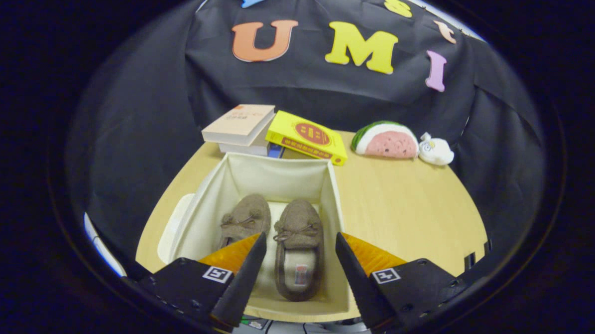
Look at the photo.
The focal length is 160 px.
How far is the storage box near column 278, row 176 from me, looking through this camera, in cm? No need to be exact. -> 28
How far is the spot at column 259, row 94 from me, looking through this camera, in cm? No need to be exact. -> 72
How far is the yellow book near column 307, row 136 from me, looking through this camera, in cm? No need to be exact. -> 49
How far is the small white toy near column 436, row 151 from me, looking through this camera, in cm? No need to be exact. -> 51
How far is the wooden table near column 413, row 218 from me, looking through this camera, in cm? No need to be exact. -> 34
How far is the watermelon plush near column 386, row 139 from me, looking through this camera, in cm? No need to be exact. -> 51
